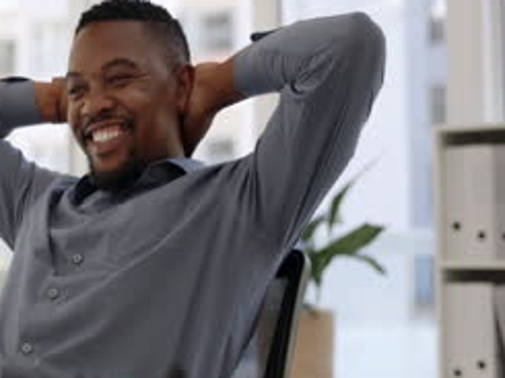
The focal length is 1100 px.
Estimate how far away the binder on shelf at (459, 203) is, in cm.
294.5
